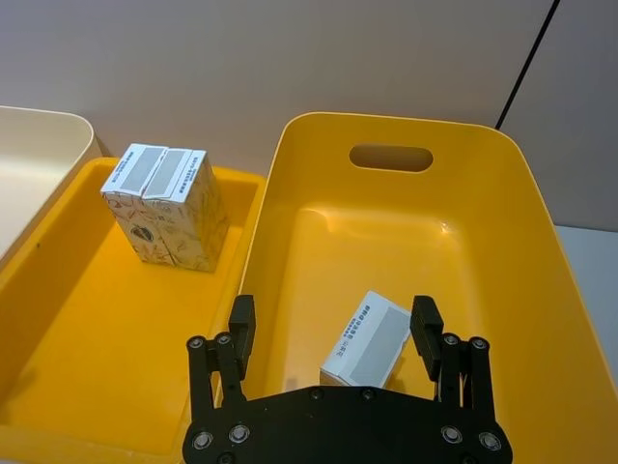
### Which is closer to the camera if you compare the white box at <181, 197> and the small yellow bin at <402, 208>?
The white box, it seems.

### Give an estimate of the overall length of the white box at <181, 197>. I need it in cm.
I make the white box at <181, 197> about 11.2 cm.

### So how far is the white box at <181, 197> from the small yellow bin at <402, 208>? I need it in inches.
Estimated: 9.2 in.

